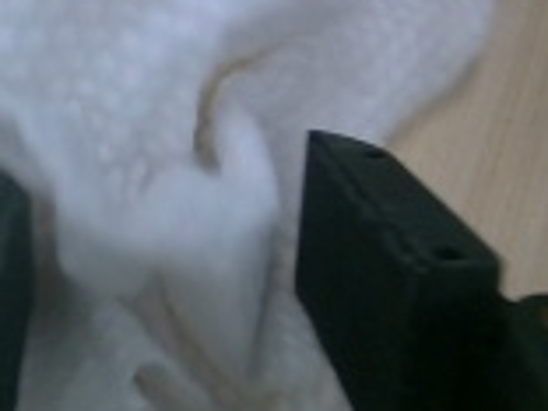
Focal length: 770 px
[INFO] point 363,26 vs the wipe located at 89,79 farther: point 363,26
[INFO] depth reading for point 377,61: 129 millimetres
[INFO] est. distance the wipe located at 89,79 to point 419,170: 67 millimetres
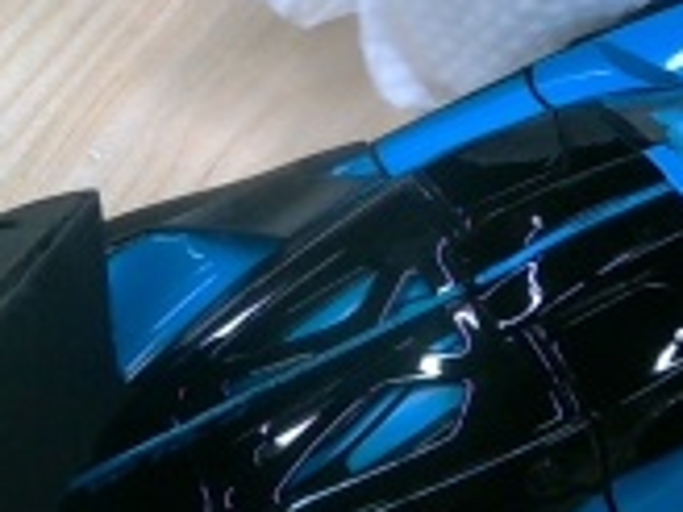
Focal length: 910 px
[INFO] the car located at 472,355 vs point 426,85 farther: point 426,85
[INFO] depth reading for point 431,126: 118 millimetres
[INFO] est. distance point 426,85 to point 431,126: 22 millimetres
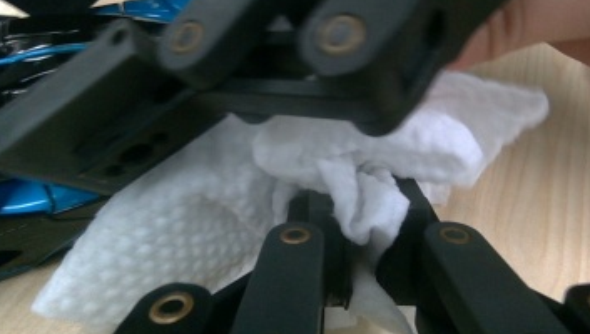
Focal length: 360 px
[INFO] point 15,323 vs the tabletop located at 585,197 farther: the tabletop located at 585,197
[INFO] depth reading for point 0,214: 76 millimetres
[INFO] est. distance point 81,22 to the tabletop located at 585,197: 176 millimetres
